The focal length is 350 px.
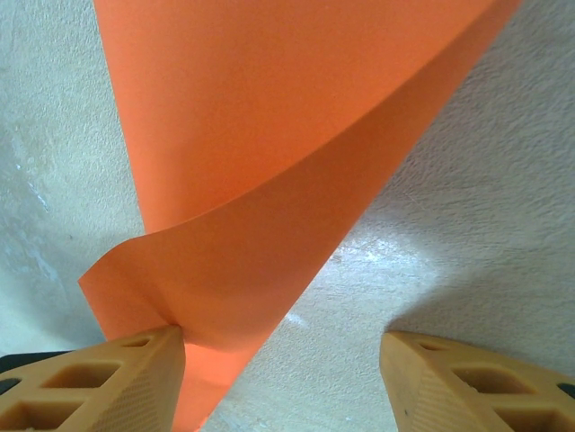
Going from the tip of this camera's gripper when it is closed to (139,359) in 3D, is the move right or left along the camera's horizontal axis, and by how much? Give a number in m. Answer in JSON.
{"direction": "left", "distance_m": 0.031}

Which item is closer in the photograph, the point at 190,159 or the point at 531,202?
the point at 531,202

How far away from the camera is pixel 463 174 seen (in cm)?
6.3

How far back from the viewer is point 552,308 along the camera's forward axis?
68mm

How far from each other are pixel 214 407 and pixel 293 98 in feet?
0.406

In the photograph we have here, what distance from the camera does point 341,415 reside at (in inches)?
4.50

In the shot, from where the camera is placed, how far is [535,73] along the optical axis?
52 millimetres

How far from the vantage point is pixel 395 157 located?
67mm

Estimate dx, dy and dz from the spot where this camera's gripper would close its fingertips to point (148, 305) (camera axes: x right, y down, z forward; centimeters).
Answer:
(-3.8, -0.9, 0.3)

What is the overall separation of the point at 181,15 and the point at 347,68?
0.034 m

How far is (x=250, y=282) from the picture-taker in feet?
0.296

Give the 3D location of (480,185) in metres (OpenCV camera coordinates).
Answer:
(0.035, -0.005, 0.063)

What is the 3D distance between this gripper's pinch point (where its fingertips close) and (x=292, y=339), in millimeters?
13

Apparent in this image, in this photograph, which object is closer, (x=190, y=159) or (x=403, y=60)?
(x=403, y=60)

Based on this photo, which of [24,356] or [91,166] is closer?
[91,166]

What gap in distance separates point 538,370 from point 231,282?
68 mm

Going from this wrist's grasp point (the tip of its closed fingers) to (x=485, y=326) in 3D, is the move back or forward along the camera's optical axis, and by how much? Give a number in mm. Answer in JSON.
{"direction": "back", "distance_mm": 18}

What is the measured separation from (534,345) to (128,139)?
0.106 m

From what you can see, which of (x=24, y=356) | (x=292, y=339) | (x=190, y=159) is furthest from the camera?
(x=24, y=356)

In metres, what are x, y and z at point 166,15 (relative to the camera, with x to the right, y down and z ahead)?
(-0.023, -0.039, 0.069)

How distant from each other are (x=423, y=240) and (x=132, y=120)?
0.243 ft

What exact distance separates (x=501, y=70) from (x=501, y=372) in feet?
0.185

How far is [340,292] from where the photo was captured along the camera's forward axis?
89 millimetres

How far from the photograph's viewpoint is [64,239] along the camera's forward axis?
136 millimetres

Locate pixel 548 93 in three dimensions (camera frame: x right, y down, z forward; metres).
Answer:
(0.039, -0.018, 0.052)

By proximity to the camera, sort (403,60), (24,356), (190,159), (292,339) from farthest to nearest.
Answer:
(24,356) > (292,339) > (190,159) > (403,60)

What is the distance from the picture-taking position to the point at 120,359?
0.072 m
